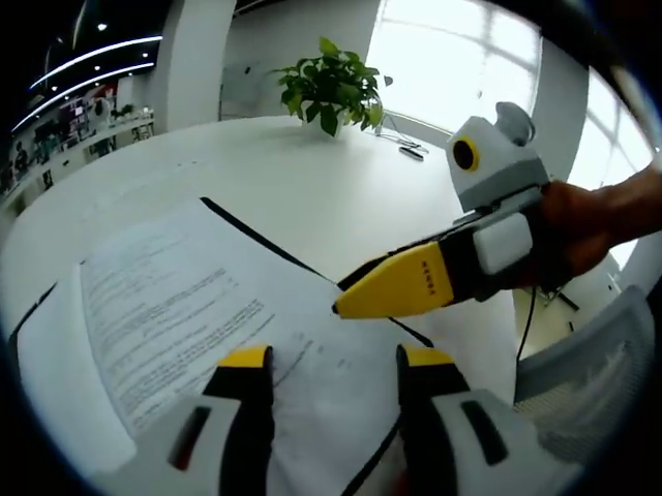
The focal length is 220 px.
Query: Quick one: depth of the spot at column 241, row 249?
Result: Around 0.187 metres.
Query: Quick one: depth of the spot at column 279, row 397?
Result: Around 0.098 metres.
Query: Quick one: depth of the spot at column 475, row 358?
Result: Around 0.142 metres.
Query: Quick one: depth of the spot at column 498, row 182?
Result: Around 0.110 metres.
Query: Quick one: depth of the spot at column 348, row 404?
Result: Around 0.101 metres.
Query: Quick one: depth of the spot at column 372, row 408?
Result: Around 0.100 metres.
